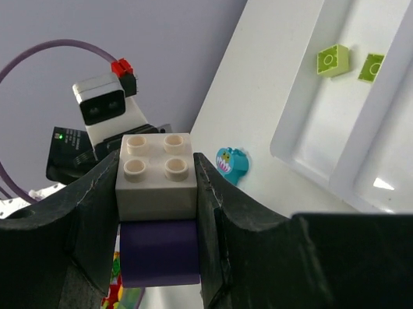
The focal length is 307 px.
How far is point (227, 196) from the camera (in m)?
0.090
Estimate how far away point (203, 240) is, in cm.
9.6
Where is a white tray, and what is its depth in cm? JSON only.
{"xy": [285, 145], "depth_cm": 43.7}
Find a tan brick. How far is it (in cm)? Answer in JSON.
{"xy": [155, 173], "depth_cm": 12.3}
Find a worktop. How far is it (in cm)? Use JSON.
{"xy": [265, 51], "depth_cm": 56.2}
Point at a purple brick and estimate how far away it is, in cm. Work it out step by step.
Pixel: (157, 254)
Endpoints: (157, 221), (160, 285)
Size in the image = sqrt((160 - 157)**2 + (285 - 221)**2) = 64 px
Physical size ~ 2.5 cm
Depth = focal length * physical size / size in the image = 307 * 2.5 / 64 = 12.0 cm
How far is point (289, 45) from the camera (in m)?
0.502
